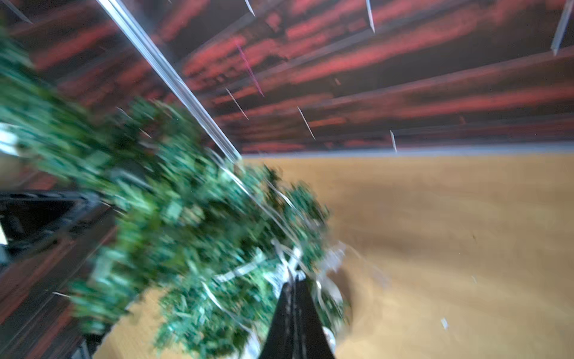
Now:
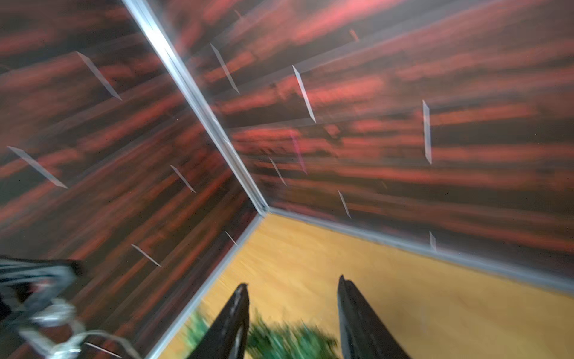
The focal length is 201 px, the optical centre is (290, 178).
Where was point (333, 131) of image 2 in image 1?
[275, 22]
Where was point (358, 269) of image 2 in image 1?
[322, 182]
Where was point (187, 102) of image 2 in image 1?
[124, 34]
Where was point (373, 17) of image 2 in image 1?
out of view
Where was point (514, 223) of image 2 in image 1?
[464, 88]
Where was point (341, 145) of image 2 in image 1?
[288, 41]
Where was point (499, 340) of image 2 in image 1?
[450, 205]
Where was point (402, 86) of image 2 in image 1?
out of view
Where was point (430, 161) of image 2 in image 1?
[374, 29]
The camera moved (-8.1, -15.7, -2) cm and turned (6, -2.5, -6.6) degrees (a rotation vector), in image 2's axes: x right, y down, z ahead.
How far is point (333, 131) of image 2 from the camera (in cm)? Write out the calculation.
Same point in image 1: (275, 22)
Lens distortion: small, but non-square pixels can throw off triangulation
Estimated depth ≈ 46.9 cm
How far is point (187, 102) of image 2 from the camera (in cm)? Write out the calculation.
Same point in image 1: (124, 34)
Lens distortion: small, but non-square pixels can throw off triangulation
Estimated depth ≈ 72.6 cm
